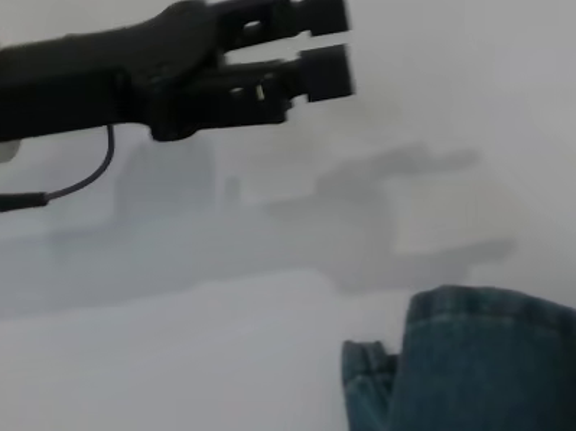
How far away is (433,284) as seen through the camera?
406 millimetres

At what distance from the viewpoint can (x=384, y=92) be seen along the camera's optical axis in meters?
0.509

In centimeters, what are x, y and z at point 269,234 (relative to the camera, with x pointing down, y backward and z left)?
(1.0, -45.4, 1.0)

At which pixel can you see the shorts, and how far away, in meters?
(572, 412), 0.315 meters

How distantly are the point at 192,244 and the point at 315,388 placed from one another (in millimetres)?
117

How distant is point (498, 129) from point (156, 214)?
0.192 m

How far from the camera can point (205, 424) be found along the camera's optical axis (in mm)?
385

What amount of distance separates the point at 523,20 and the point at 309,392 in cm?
27.6

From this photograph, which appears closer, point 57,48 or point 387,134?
point 57,48

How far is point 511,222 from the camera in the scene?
0.421 meters

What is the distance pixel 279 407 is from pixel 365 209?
4.66 inches

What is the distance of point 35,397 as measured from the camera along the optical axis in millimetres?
418

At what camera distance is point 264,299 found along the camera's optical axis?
42.5 centimetres

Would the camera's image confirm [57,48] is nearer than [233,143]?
Yes

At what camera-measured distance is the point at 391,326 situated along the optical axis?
39.6cm

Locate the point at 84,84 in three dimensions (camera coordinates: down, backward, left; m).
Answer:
(-0.050, -0.338, 0.078)

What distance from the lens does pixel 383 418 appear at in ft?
1.100
